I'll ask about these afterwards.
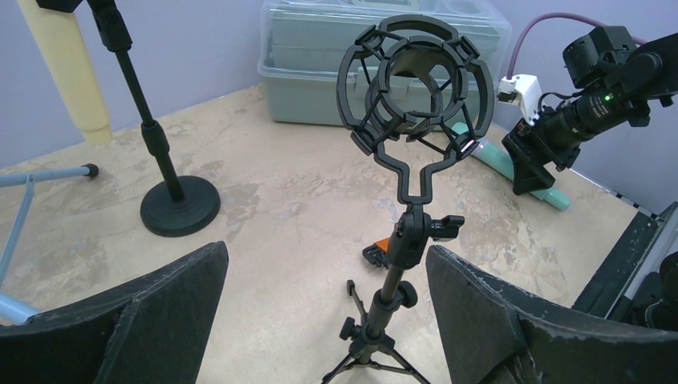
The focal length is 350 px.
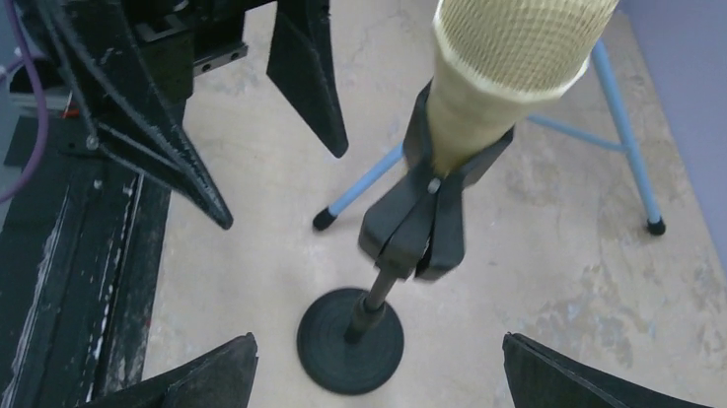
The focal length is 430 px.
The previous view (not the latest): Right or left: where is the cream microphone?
left
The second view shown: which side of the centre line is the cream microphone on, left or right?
right
